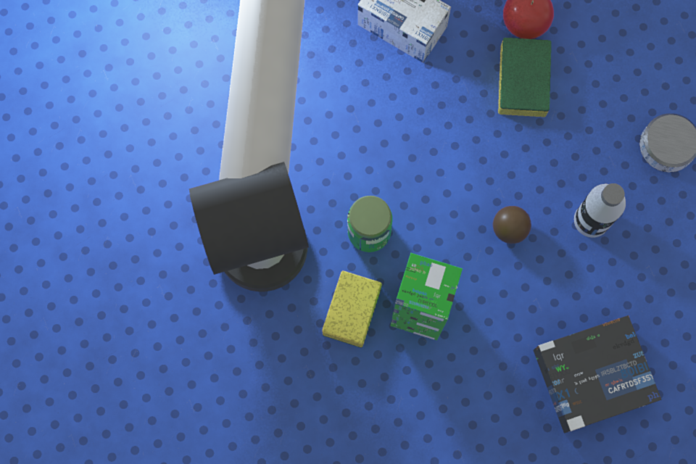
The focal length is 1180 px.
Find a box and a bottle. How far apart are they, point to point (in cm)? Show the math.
Box: at (597, 374), depth ≈ 167.3 cm
Bottle: at (600, 209), depth ≈ 165.5 cm
Offset across the image ≈ 23.3 cm
Depth offset = 167.3 − 165.5 = 1.8 cm
Straight-line distance = √(offset across the image² + depth offset²) = √(23.3² + 1.8²) = 23.4 cm
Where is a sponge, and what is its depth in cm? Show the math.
Location: (525, 77)
Edge pixels: (523, 115), (526, 38)
Apparent span = √((526 − 523)² + (115 − 38)²) = 77 px
Physical span ≈ 12.2 cm
Distance = focal length × physical span / apparent span = 1180 × 12.2 / 77 = 187.0 cm
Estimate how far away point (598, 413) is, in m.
1.660
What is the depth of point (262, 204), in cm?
129.9
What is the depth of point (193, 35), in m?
1.847
